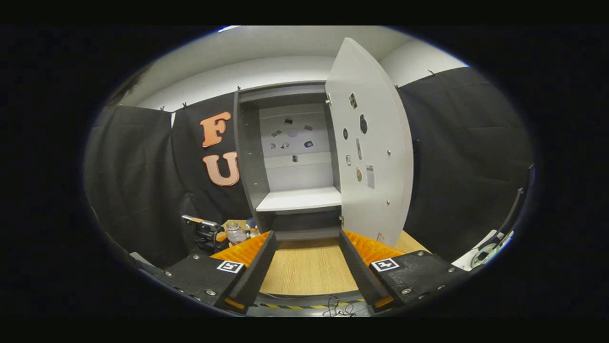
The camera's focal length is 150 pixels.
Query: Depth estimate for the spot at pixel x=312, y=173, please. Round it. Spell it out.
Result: eighty-eight centimetres
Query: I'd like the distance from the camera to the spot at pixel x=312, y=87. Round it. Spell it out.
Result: forty-nine centimetres
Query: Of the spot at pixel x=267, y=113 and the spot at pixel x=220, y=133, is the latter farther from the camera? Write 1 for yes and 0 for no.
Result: 1
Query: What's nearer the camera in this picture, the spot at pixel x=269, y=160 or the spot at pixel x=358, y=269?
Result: the spot at pixel x=358, y=269
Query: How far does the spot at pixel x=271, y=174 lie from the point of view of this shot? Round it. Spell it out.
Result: eighty-six centimetres
